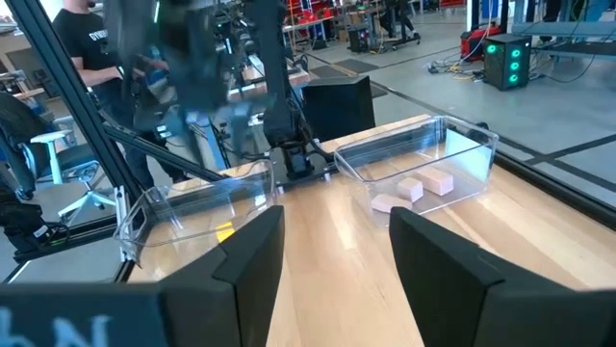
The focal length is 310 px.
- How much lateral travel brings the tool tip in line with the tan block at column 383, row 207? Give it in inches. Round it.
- 5 inches to the right
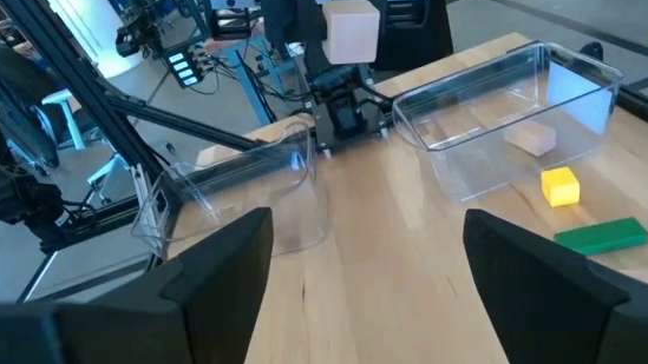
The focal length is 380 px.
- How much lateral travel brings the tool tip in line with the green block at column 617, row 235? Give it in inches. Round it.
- 10 inches to the right
